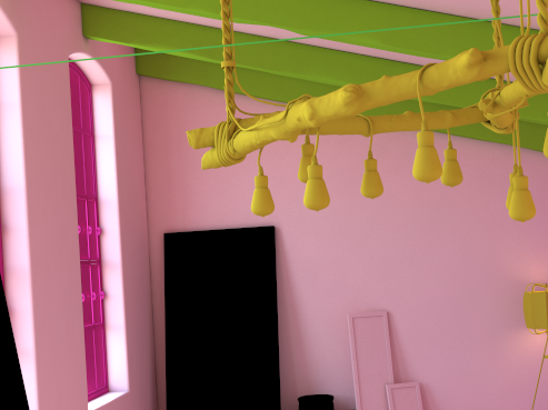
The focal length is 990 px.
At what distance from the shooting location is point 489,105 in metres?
3.70

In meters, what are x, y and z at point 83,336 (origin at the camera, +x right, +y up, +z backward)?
(-1.53, -1.06, -7.92)

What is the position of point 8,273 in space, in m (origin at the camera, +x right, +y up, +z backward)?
(-1.86, -0.48, -6.91)

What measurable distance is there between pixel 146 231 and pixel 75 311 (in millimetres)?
2488

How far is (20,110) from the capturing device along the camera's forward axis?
6.96 metres

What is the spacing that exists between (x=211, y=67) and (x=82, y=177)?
1981 millimetres

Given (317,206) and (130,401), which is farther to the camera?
(130,401)

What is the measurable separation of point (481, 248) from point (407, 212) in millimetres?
822

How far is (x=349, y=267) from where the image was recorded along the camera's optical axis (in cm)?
997

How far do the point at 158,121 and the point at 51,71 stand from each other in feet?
8.91

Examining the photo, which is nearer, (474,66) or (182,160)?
(474,66)

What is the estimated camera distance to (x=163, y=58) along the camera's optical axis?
33.4ft

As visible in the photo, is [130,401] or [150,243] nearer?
[130,401]

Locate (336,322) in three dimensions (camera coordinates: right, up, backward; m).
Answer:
(0.63, -1.20, -9.96)

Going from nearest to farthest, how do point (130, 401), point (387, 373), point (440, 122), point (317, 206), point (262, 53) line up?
point (317, 206)
point (440, 122)
point (262, 53)
point (130, 401)
point (387, 373)

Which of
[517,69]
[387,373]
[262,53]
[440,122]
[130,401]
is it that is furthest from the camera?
[387,373]

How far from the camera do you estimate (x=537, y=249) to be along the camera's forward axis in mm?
9754

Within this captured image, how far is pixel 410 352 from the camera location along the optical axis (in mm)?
9855

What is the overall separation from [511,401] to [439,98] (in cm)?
342

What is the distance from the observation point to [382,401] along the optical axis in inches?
381

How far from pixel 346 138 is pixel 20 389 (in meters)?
5.28

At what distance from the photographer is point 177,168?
33.6 feet

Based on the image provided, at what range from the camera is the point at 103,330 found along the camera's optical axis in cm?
917
